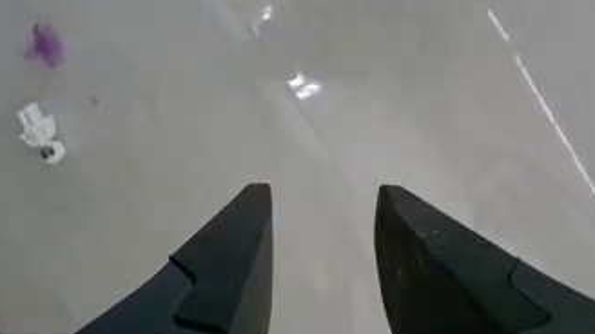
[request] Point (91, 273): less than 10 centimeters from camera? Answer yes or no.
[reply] no
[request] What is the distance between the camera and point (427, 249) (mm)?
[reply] 82 millimeters
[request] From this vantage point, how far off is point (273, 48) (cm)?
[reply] 30.4 centimeters
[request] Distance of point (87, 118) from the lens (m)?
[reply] 0.322 meters
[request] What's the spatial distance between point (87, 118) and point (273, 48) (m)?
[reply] 0.111 meters
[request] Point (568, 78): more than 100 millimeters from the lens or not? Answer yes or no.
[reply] yes
